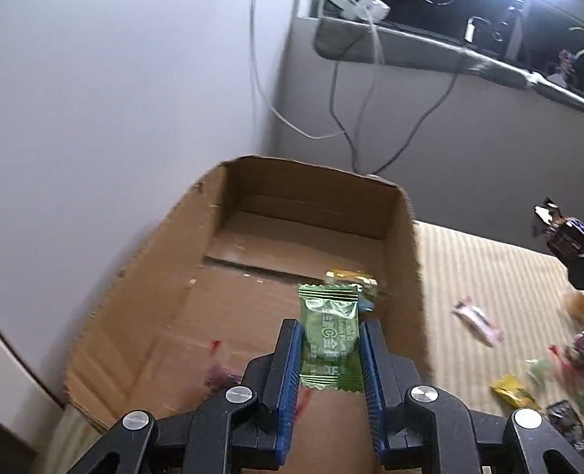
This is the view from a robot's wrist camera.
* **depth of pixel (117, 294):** 17.6 cm
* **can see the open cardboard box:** yes
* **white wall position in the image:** (88, 67)
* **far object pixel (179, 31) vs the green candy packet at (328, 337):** pixel (179, 31)
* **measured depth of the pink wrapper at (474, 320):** 25.3 cm
